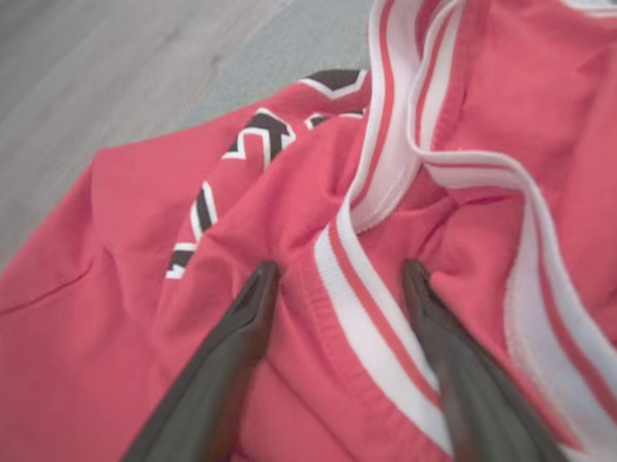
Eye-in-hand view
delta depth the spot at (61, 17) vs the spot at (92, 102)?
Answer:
19.4 cm
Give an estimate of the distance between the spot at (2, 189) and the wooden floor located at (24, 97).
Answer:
28.7 cm
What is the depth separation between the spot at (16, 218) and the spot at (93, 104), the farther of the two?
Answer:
12.7 cm
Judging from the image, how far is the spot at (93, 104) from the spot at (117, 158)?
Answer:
80.9 cm
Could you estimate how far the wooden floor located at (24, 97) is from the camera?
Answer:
82.7 cm
